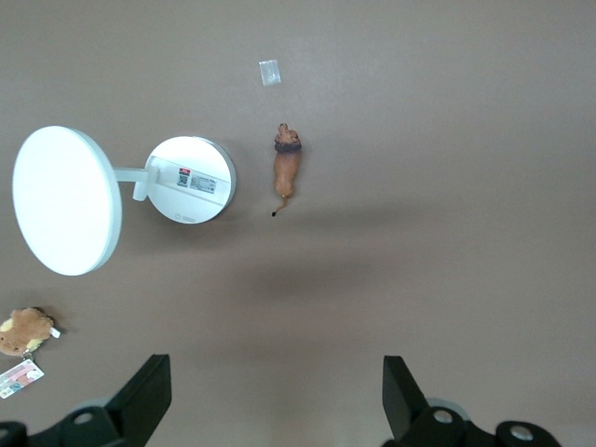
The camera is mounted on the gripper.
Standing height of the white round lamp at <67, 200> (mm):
261
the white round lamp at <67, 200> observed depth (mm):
276
